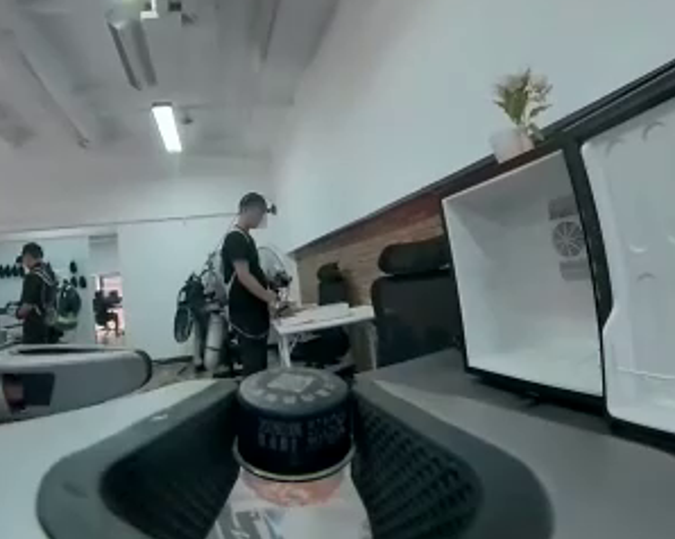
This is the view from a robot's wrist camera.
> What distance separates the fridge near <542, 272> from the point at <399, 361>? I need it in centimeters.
97.1 cm
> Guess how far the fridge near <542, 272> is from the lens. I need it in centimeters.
The depth is 84.7 cm.
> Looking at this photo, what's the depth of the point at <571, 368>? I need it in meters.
That's 0.662 m.
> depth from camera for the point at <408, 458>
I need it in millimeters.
80 mm or so.
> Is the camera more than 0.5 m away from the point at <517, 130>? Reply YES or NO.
YES
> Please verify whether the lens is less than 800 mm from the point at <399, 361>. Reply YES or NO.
NO
